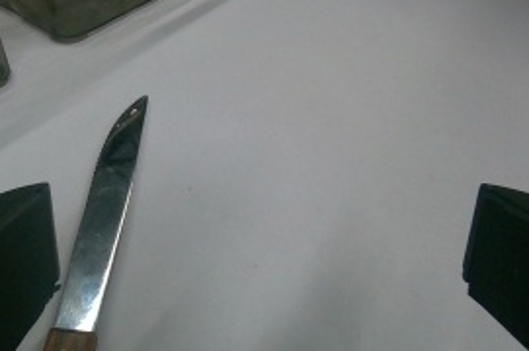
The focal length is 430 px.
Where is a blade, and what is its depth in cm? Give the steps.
Pixel: (106, 203)
Edges: (86, 208), (123, 218)
Apparent size = √((123 - 86)² + (218 - 208)²) = 38 px
Real size ≈ 1.4 cm
Depth = focal length · real size / apparent size = 430 · 1.4 / 38 = 15.8 cm
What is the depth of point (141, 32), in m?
0.229
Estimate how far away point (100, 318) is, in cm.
12.8
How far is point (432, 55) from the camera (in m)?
0.249
